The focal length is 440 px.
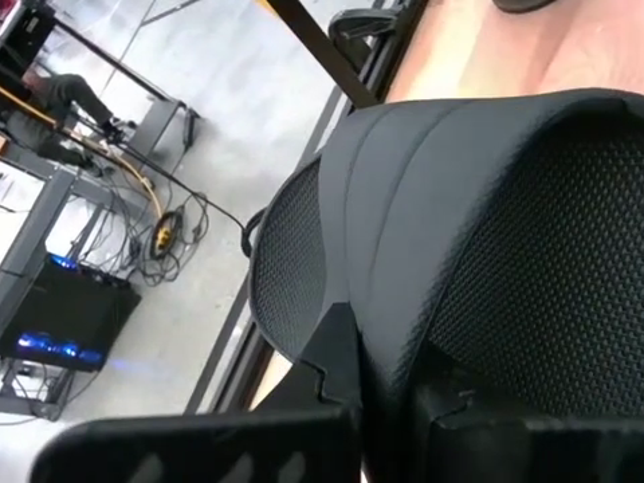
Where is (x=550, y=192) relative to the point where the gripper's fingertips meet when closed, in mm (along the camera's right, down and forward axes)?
(51, -34, 8)

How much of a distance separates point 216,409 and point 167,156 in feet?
8.483

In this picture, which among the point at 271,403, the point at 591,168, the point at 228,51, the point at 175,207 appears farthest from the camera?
the point at 228,51

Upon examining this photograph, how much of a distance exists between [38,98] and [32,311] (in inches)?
47.15

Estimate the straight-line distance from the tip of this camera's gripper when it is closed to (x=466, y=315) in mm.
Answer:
35

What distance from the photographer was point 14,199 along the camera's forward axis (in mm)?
2185

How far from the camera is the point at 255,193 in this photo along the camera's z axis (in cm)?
195.3

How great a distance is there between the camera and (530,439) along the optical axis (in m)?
0.037

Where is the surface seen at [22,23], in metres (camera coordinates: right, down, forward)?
(-1.444, -1.050, 2.092)

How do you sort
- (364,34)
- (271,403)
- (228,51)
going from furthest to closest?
(228,51) → (364,34) → (271,403)

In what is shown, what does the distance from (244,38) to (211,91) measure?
39.0 cm

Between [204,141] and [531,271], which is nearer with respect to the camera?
[531,271]

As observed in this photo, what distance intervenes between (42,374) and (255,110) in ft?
6.114

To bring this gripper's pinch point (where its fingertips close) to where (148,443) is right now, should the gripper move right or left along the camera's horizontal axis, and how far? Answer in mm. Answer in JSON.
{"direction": "left", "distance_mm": 25}

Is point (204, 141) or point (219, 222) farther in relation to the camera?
point (204, 141)

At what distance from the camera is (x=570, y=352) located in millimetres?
119

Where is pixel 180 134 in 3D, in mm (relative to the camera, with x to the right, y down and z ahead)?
(-861, -649, 2652)

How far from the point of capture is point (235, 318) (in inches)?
66.73

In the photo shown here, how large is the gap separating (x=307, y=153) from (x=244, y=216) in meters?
0.397

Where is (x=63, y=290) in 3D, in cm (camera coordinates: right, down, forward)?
(-119.6, 22.7, 200.6)

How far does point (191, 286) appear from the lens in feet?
6.531

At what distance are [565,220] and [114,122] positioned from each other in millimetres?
3040

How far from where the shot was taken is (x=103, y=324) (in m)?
2.163

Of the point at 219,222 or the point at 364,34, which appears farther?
the point at 219,222

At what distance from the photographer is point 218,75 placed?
272.2 centimetres

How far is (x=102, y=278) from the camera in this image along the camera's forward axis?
2.144 metres

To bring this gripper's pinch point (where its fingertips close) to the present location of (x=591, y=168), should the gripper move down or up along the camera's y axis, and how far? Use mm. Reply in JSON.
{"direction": "up", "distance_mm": 40}
